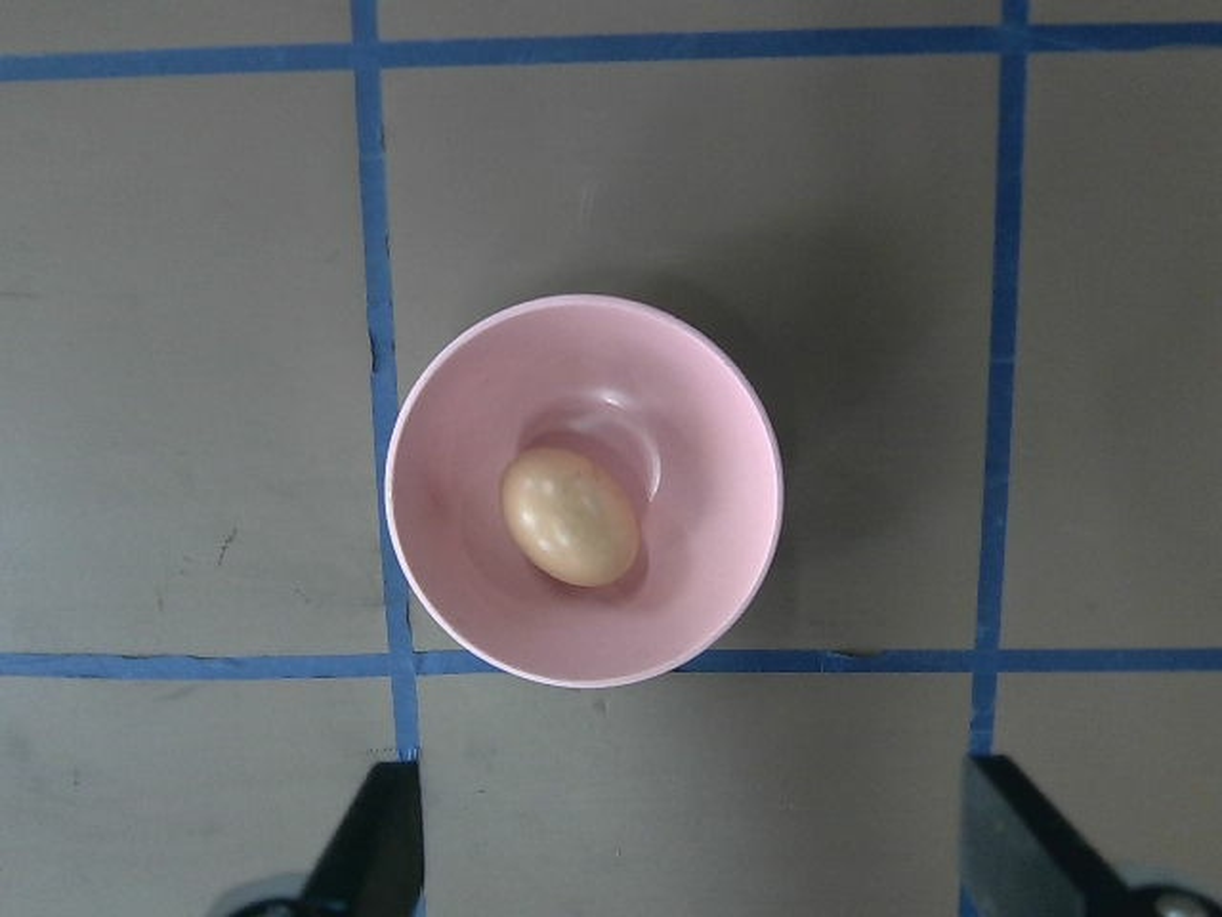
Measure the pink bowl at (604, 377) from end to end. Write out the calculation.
True size ≈ 13.4 cm
Edges: (497, 316), (673, 668)
Apparent size = √((673 − 497)² + (668 − 316)²) = 394 px
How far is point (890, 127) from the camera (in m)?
0.328
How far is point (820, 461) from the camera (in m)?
0.349
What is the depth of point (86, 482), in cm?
35.9
